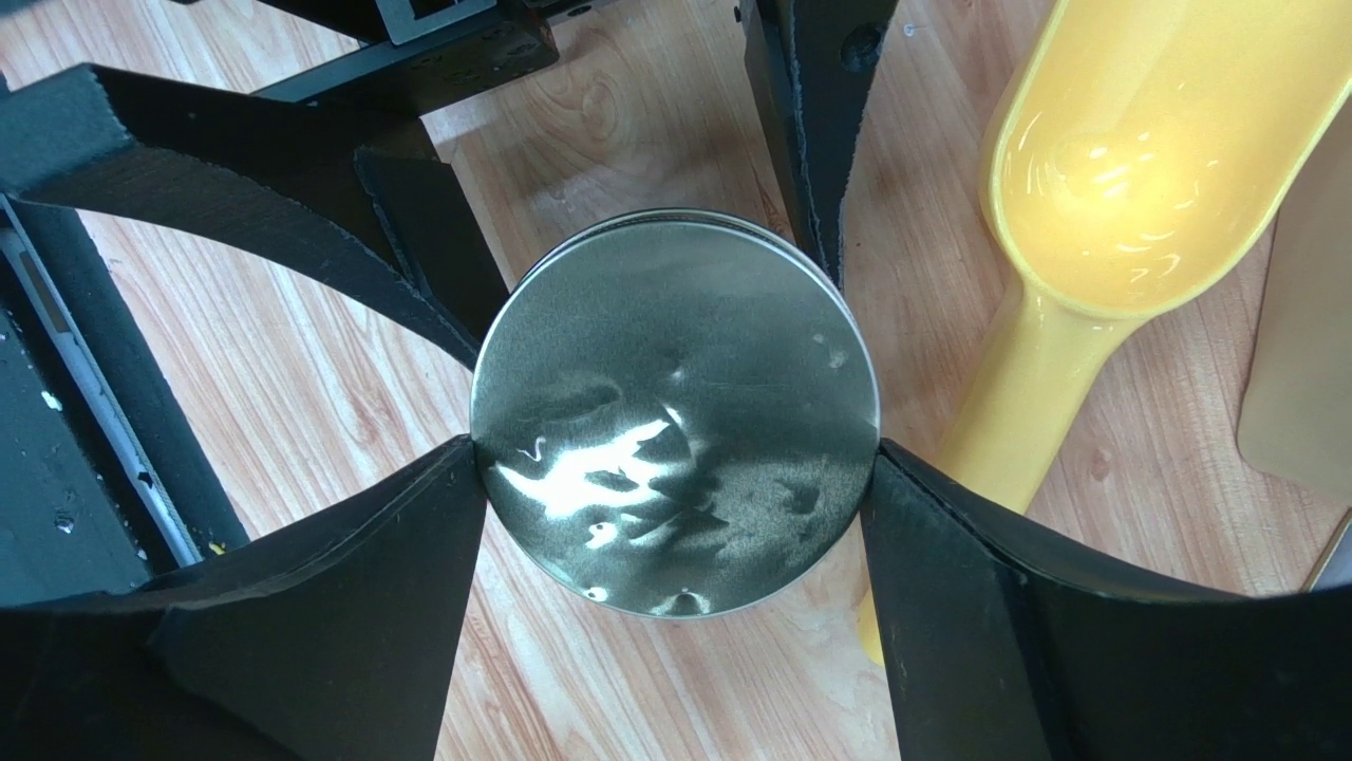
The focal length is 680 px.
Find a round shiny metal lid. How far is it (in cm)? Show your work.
Pixel: (673, 403)
Endpoints: (610, 221), (738, 607)
Span in the image = √((738 - 610)² + (607 - 221)²) = 407 px
Actual span ≈ 8.0 cm
Distance from the camera = focal length · actual span / span in the image = 680 · 8.0 / 407 = 13.4 cm
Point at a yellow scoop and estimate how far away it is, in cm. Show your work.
Pixel: (1176, 96)
Endpoints: (986, 135), (1216, 279)
Span in the image = √((1216 - 986)² + (279 - 135)²) = 271 px
Actual span ≈ 5.8 cm
Distance from the camera = focal length · actual span / span in the image = 680 · 5.8 / 271 = 14.6 cm
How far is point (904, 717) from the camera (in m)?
0.12
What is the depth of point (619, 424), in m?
0.13
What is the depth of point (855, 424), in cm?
13.0
